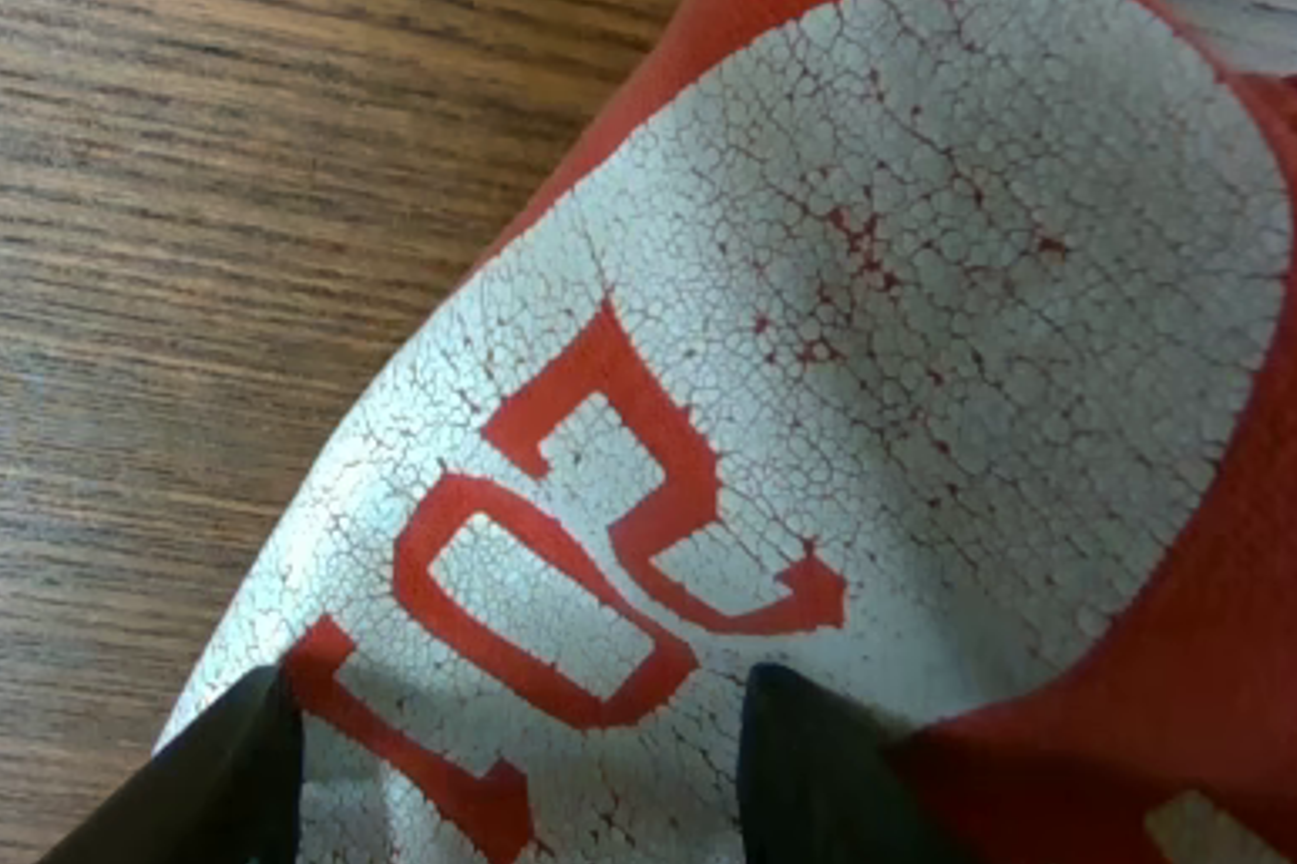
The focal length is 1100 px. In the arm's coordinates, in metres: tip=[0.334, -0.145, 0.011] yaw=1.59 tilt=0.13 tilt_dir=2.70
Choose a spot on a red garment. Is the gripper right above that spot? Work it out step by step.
Red garment: at (1002, 378)
Going straight down, the gripper lands at: (518, 722)
Error right in the picture ≈ 0.033 m
Error up in the picture ≈ 0.035 m
Picture right, in the arm's axes = (cos(yaw), sin(yaw)) = (cos(1.59), sin(1.59)) = (-0.019, 1.000)
Picture up, in the arm's axes = (-sin(yaw), cos(yaw)) = (-1.000, -0.019)
Move = error right × picture right + error up × picture up = 0.033 × (-0.019, 1.000) + 0.035 × (-1.000, -0.019) = (-0.036, 0.032) m
New position = tip + move = (0.334, -0.145) + (-0.036, 0.032) = (0.298, -0.113) m
Distance to move = √((-0.036)² + 0.032²) = 0.048 m
Lined up (within 0.02 m)? 0.048 ≥ 0.02, so no
